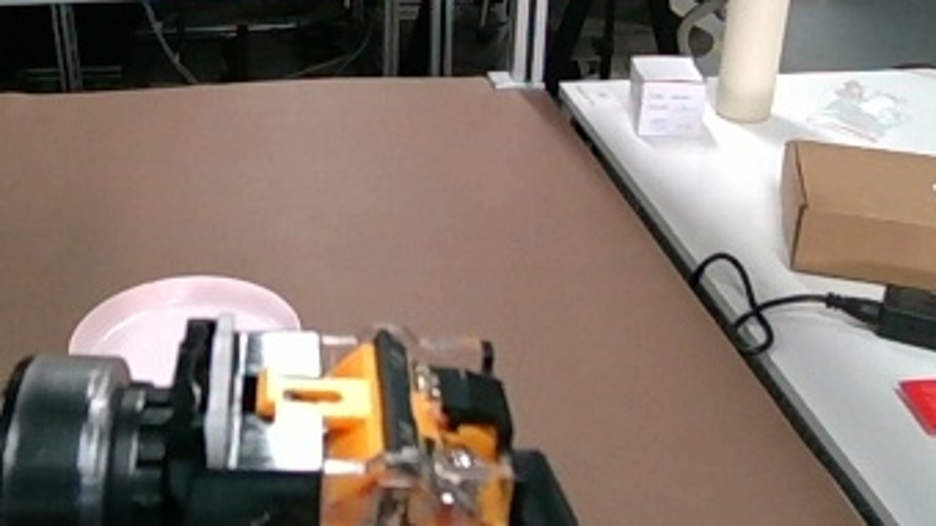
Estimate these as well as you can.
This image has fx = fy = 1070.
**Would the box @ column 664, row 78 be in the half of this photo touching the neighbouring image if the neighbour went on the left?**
No.

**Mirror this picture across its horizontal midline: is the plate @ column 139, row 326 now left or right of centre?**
Left.

